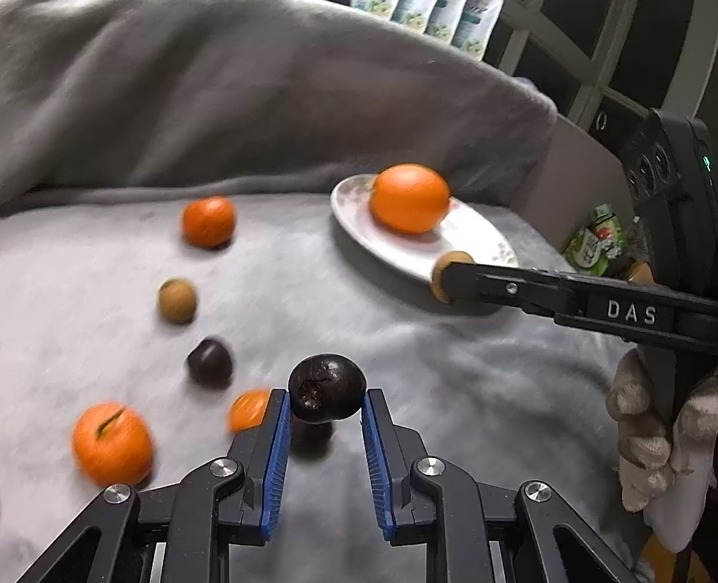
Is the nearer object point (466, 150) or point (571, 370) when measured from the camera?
point (571, 370)

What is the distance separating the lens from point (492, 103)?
0.37 meters

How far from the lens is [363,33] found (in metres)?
0.26

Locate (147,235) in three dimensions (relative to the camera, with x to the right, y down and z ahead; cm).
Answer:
(-15.6, -4.4, 22.9)

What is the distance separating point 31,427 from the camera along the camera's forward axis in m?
0.10

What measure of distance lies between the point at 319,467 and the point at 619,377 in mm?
158

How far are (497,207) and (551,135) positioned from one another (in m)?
0.16

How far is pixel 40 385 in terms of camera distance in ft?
0.40

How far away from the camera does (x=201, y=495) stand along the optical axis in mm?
62

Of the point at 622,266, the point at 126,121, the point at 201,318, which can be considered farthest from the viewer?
the point at 622,266

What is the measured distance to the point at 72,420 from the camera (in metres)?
0.12

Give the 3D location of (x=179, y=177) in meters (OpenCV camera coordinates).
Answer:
(-0.158, -0.105, 0.279)

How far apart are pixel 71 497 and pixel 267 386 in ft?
0.38

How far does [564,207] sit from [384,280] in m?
0.57

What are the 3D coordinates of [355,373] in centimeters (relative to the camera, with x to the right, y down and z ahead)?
(-0.1, 2.7, 11.6)

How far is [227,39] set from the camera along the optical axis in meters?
0.22

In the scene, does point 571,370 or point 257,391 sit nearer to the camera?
point 257,391

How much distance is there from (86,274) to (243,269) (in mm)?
111

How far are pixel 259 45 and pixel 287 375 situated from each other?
25.1 cm

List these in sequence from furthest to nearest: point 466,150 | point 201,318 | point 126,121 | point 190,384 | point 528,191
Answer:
point 528,191 → point 466,150 → point 126,121 → point 201,318 → point 190,384

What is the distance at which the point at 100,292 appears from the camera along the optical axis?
0.583ft

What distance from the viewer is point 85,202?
234 millimetres

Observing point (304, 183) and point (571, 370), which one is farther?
point (304, 183)
